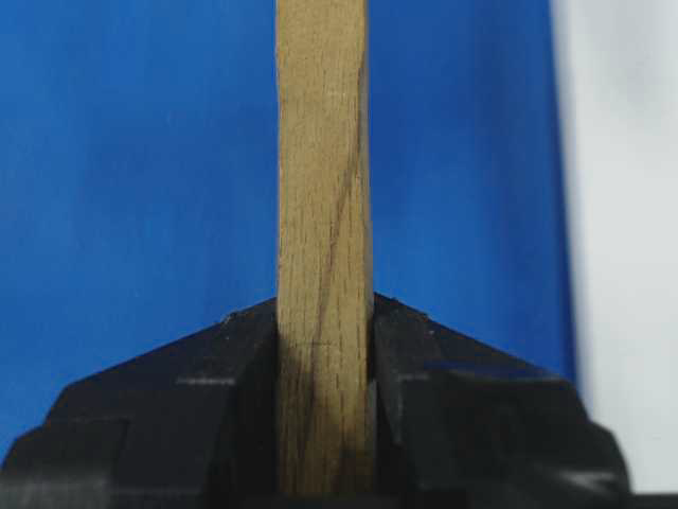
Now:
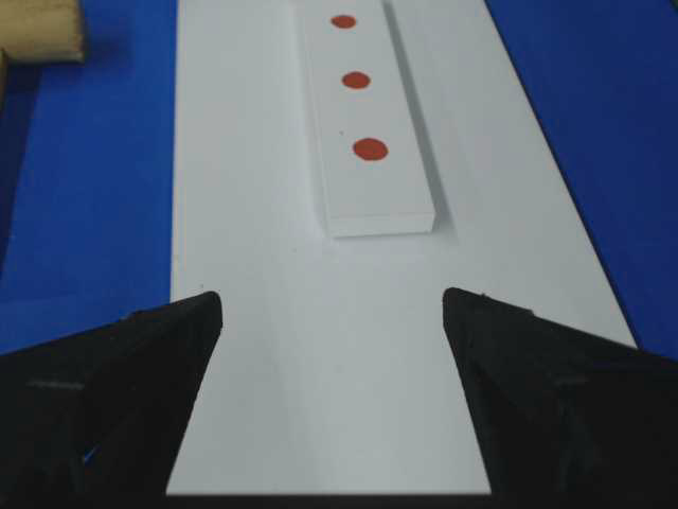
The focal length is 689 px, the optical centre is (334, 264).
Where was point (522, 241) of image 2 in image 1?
out of view
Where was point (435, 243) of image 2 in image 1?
out of view
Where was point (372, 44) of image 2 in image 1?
out of view
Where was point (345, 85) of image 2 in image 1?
out of view
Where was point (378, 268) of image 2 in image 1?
out of view
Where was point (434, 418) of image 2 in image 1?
out of view
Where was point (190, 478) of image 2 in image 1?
out of view
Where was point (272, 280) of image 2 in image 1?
out of view
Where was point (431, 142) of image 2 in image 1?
out of view
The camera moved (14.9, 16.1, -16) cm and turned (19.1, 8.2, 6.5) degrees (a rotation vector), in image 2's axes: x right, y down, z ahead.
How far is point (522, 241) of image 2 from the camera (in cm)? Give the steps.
Same point in image 1: out of view, so can't triangulate
Estimated depth ≈ 37.3 cm
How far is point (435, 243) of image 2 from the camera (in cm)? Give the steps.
Same point in image 1: out of view, so can't triangulate
Estimated depth ≈ 37.0 cm
